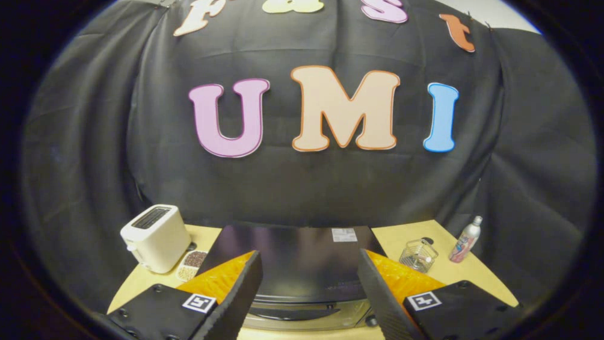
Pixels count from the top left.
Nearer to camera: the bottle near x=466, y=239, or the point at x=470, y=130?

The bottle near x=466, y=239

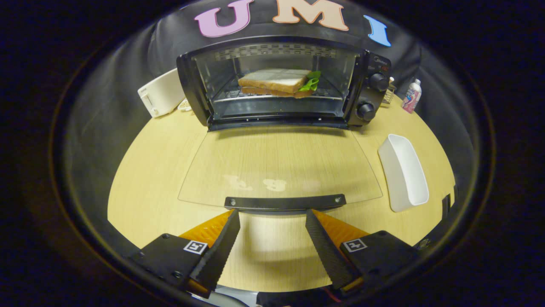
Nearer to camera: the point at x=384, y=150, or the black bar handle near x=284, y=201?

The black bar handle near x=284, y=201

